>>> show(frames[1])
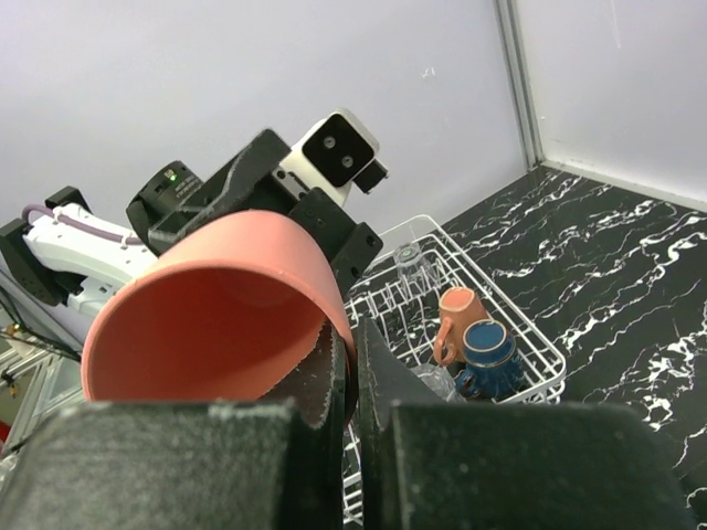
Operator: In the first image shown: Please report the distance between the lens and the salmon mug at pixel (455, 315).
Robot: about 21.2 inches
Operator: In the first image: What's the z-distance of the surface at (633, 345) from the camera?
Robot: about 20.9 inches
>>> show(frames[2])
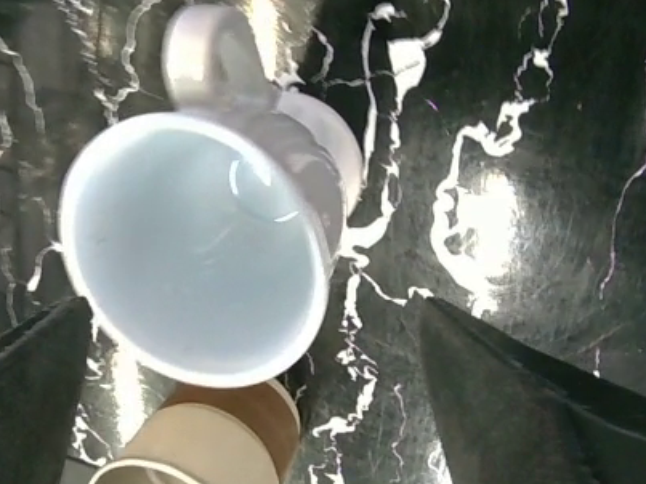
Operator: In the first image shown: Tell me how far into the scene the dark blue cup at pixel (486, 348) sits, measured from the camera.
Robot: about 19.1 inches
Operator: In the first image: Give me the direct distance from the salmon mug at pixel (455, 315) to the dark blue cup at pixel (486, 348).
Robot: about 2.6 inches
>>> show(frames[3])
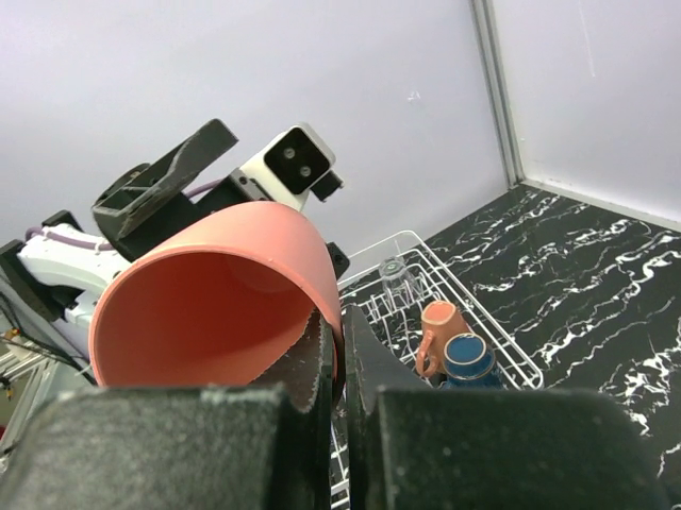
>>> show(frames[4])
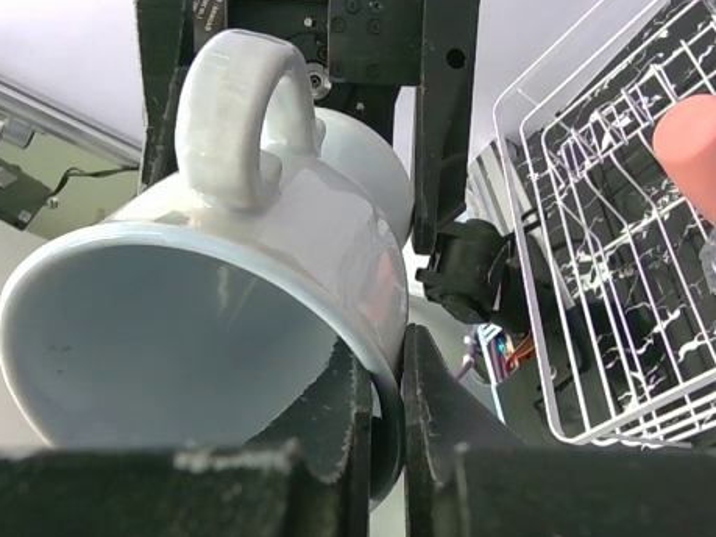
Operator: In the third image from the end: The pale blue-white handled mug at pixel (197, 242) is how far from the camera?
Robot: about 9.0 inches
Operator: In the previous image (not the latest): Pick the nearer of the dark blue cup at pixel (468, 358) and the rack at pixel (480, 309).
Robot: the dark blue cup
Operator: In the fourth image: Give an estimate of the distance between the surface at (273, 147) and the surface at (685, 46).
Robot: about 23.9 inches
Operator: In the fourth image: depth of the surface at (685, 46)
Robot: about 23.5 inches
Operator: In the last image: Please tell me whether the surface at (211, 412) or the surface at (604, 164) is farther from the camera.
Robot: the surface at (604, 164)
